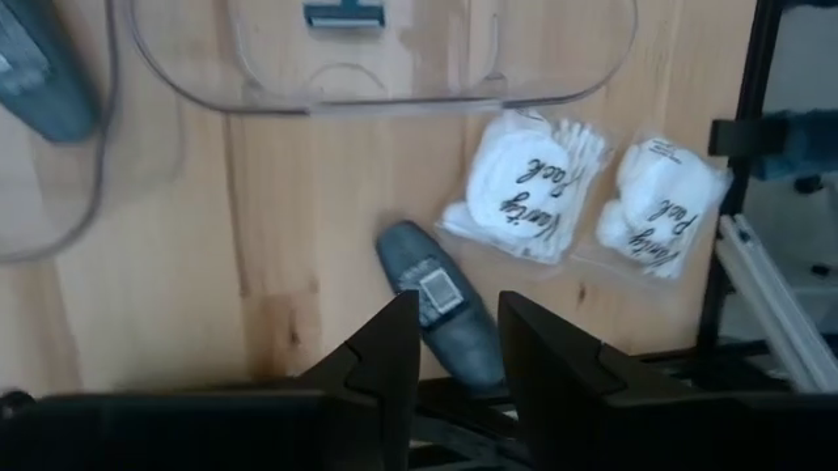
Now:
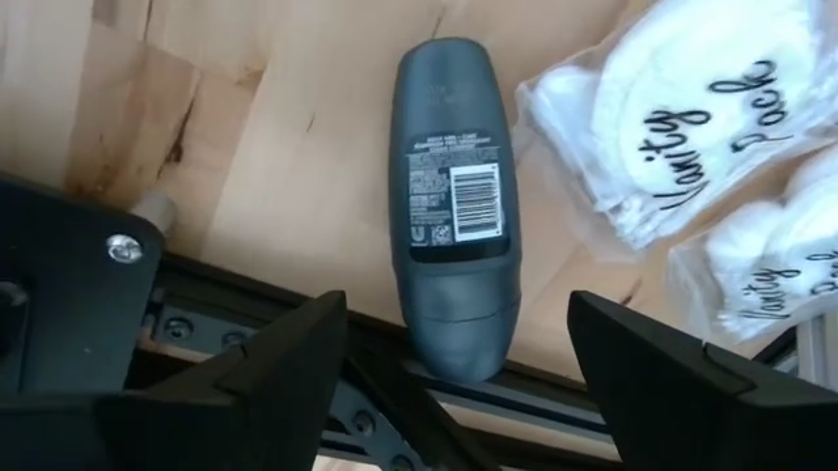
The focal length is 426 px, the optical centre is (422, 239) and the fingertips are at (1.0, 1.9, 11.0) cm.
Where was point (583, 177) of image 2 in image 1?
[495, 246]
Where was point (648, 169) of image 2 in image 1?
[520, 228]
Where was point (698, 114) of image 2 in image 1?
[522, 194]
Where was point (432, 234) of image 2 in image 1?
[427, 315]
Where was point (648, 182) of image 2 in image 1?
[526, 233]
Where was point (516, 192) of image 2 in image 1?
[462, 274]
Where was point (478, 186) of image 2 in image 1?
[438, 282]
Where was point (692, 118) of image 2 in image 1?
[520, 197]
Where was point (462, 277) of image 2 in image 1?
[456, 326]
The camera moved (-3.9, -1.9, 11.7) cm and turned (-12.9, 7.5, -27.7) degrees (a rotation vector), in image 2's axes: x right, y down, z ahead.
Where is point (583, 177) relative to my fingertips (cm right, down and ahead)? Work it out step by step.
Match in image 1: (495, 246)
Lens distortion: small
Corrected for the turn = (495, 246) rotated by (12.9, -7.5, 27.7) degrees = (452, 173)
Disparity in x = 452 - 583 = -131 px
Pixels from centre = 452 - 422 = 30 px
Depth = (focal length × move right - pixels from centre × move ahead) / disparity = (426 × (-3.9) - 30 × 11.7) / (-131) = (-1661.4 - 351) / (-131) = -2012.4 / (-131) = 15.4 cm
Right of the camera = (x - centre x) × depth / focal length = (583 - 422) × 15.4 / 426 = 5.8 cm
Down from the camera = (y - centre y) × depth / focal length = (177 - 239) × 15.4 / 426 = -2.2 cm
Offset = (right, down, depth) - fingertips = (5.8, -2.2, 15.4) - (1.0, 1.9, 11.0) = (4.8, -4.1, 4.4) cm
Would the fingertips close on that exact spot? no
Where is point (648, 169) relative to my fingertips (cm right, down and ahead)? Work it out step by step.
Match in image 1: (520, 228)
Lens distortion: small
Corrected for the turn = (520, 228) rotated by (12.9, -7.5, 27.7) degrees = (483, 169)
Disparity in x = 483 - 648 = -165 px
Pixels from centre = 483 - 422 = 61 px
Depth = (focal length × move right - pixels from centre × move ahead) / disparity = (426 × (-3.9) - 61 × 11.7) / (-165) = (-1661.4 - 713.7) / (-165) = -2375.1 / (-165) = 14.4 cm
Right of the camera = (x - centre x) × depth / focal length = (648 - 422) × 14.4 / 426 = 7.6 cm
Down from the camera = (y - centre y) × depth / focal length = (169 - 239) × 14.4 / 426 = -2.4 cm
Offset = (right, down, depth) - fingertips = (7.6, -2.4, 14.4) - (1.0, 1.9, 11.0) = (6.6, -4.3, 3.4) cm
Would the fingertips close on that exact spot? no
